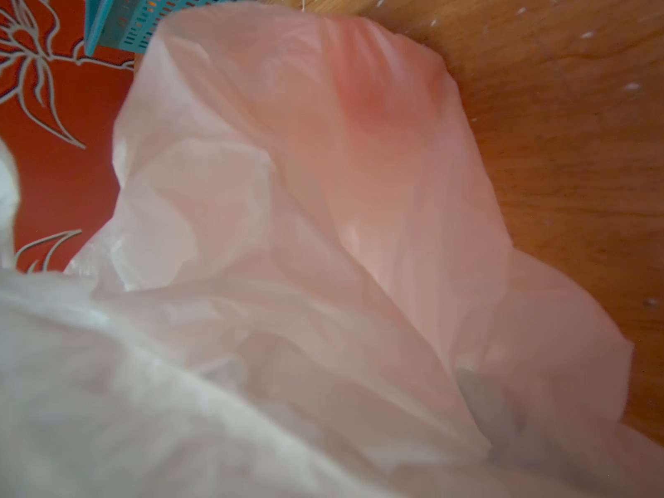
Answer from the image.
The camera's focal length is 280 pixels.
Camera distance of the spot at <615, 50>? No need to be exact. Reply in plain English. The camera is 10 cm from the spot at <615, 50>.
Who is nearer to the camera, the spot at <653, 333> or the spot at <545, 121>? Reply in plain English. the spot at <653, 333>
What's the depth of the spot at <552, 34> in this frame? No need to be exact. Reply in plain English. I'd estimate 11 cm.
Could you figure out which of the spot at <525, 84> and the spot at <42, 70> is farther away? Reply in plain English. The spot at <42, 70> lies farther out.
